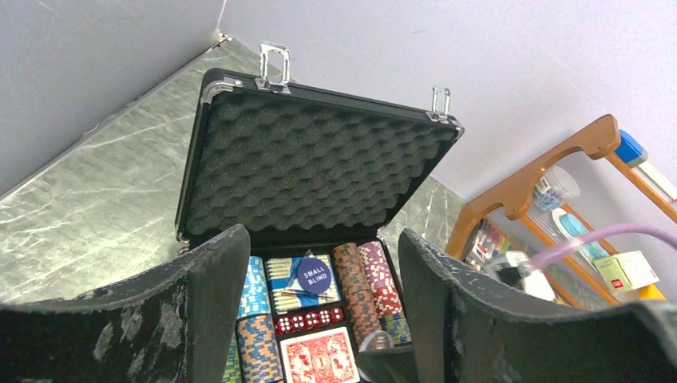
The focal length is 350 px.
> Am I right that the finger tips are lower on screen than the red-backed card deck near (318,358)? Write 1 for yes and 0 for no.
0
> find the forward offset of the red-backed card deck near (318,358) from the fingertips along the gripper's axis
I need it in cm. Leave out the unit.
2.3
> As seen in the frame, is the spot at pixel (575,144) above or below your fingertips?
above
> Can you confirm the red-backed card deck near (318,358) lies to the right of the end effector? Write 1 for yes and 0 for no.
0
